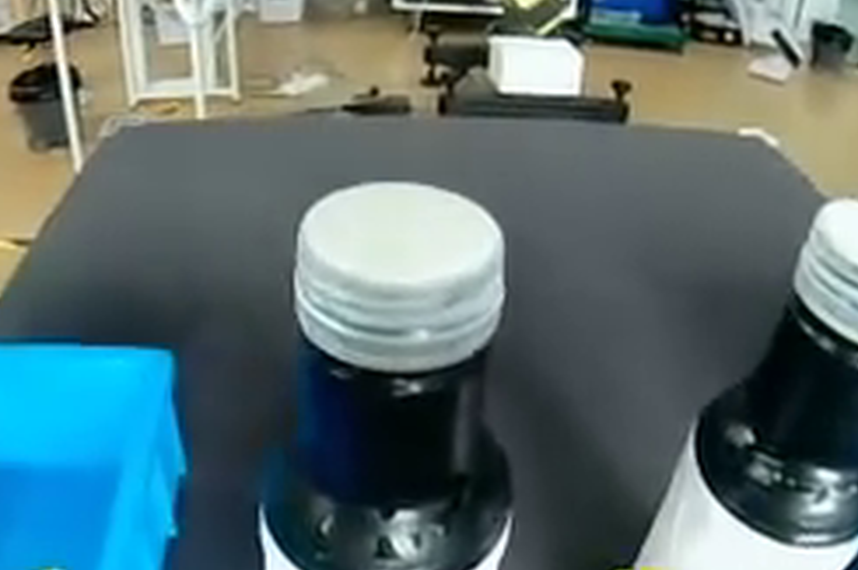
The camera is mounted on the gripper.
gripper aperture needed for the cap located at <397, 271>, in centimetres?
3.7
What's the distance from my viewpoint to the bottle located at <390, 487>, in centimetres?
14.9
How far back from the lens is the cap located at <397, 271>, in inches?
5.0
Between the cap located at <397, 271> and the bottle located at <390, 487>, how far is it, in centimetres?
4.8
